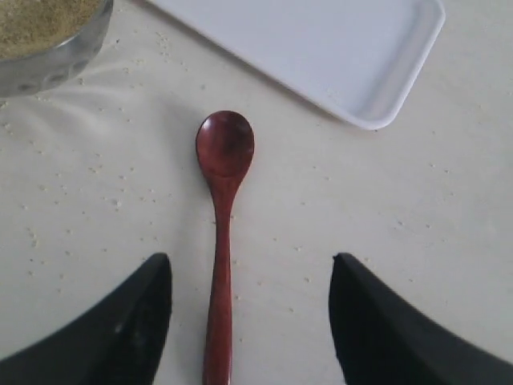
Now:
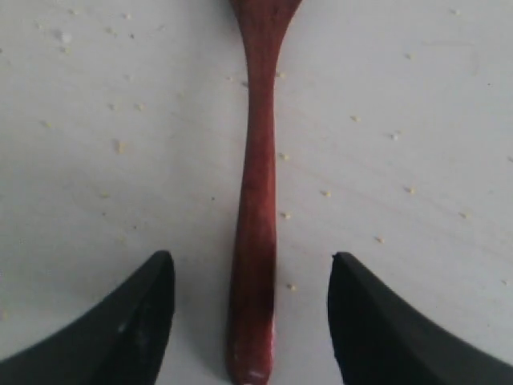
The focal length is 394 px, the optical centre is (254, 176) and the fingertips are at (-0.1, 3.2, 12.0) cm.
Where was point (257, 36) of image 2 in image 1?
[220, 197]
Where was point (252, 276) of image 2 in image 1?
[218, 331]
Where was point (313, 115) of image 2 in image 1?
[253, 238]
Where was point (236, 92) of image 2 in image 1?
[209, 227]
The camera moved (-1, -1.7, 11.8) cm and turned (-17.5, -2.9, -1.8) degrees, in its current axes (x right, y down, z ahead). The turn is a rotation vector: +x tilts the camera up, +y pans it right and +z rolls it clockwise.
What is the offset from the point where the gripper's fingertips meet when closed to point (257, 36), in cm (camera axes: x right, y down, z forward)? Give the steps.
Same point in image 1: (220, 197)
Lens distortion: small
Corrected for the turn = (220, 197) rotated by (17.5, 2.9, 1.8) degrees = (241, 74)
Disparity in y = 74 - 36 = 38 px
Pixels from centre = 74 - 176 = -102 px
Depth = (focal length * move down - pixels from centre * move ahead) / disparity = (394 * (-1.7) - (-102) * 11.8) / 38 = (-669.8 - (-1203.6)) / 38 = 533.8 / 38 = 14.0 cm
Right of the camera = (x - centre x) * depth / focal length = (257 - 254) * 14.0 / 394 = 0.1 cm
Down from the camera = (y - centre y) * depth / focal length = (36 - 176) * 14.0 / 394 = -5.0 cm
Offset = (right, down, depth) - fingertips = (0.1, -5.0, 14.0) - (-0.1, 3.2, 12.0) = (0.2, -8.2, 2.0) cm
Would closing now pinch that exact spot? no
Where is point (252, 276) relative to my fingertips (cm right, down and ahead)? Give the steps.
Same point in image 1: (218, 331)
Lens distortion: small
Corrected for the turn = (218, 331) rotated by (17.5, 2.9, 1.8) degrees = (237, 202)
Disparity in y = 202 - 276 = -74 px
Pixels from centre = 202 - 176 = 26 px
Depth = (focal length * move down - pixels from centre * move ahead) / disparity = (394 * (-1.7) - 26 * 11.8) / (-74) = (-669.8 - 306.8) / (-74) = -976.6 / (-74) = 13.2 cm
Right of the camera = (x - centre x) * depth / focal length = (252 - 254) * 13.2 / 394 = -0.1 cm
Down from the camera = (y - centre y) * depth / focal length = (276 - 176) * 13.2 / 394 = 3.4 cm
Offset = (right, down, depth) - fingertips = (-0.1, 3.4, 13.2) - (-0.1, 3.2, 12.0) = (0.0, 0.2, 1.2) cm
Would closing now pinch that exact spot? maybe
